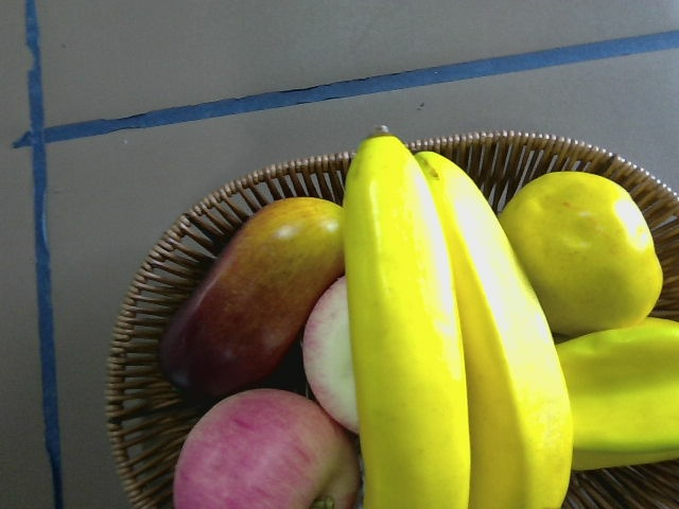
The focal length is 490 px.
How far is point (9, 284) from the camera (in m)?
0.311
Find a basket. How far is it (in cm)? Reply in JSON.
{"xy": [150, 318], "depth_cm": 26.3}
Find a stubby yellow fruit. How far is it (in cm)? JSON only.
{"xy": [578, 248], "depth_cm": 19.8}
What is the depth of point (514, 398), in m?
0.178
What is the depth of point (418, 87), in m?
0.291
